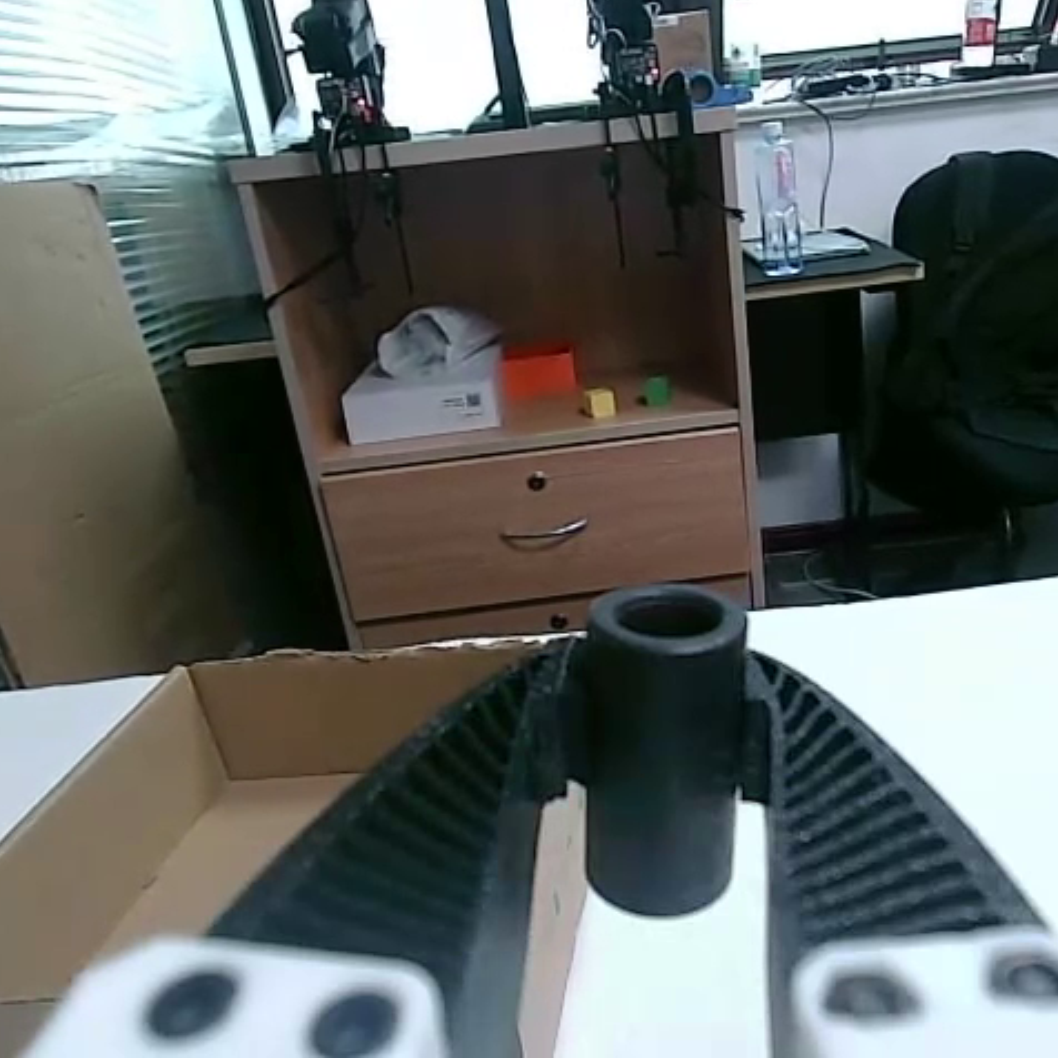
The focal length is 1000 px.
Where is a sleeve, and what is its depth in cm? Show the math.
Position in the image: (665, 794)
Endpoints: (567, 752), (743, 752)
Apparent span = 743 − 567 = 176 px
Real span ≈ 2.2 cm
Distance from the camera = focal length × real span / apparent span = 1000 × 2.2 / 176 = 12.5 cm
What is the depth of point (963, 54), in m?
1.532
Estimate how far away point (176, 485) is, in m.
1.113
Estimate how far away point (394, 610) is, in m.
1.018
